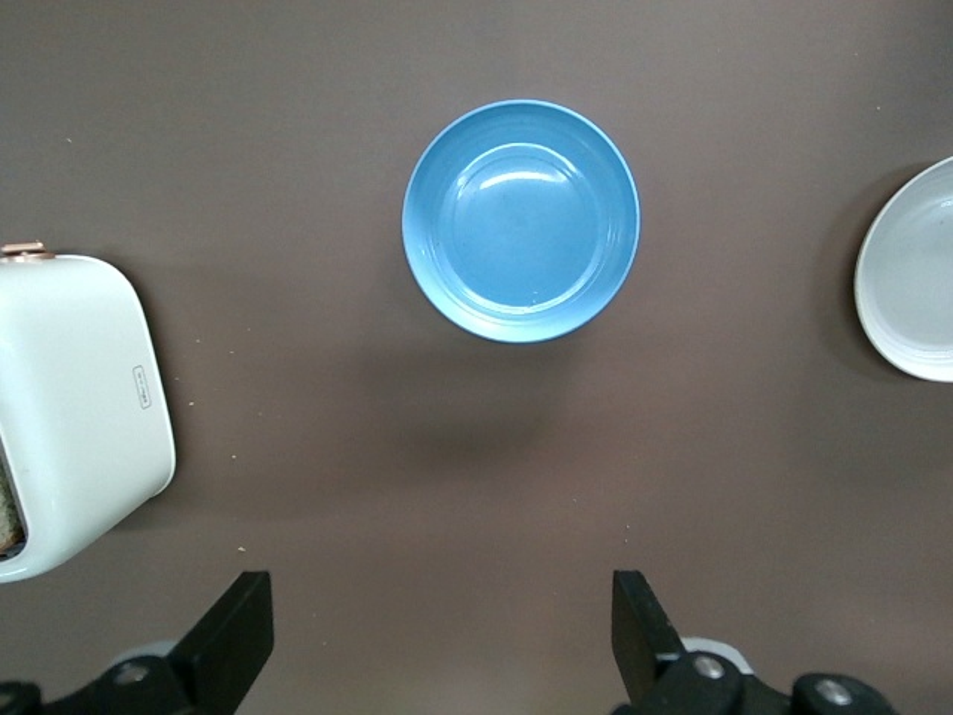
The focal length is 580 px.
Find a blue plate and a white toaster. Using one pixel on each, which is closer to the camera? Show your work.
Blue plate: pixel (521, 201), depth ≈ 49.6 cm
White toaster: pixel (87, 447), depth ≈ 42.9 cm
Depths: 42.9 < 49.6
Answer: white toaster
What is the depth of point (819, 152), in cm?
48.8
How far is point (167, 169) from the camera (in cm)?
49.7
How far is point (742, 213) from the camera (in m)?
0.501
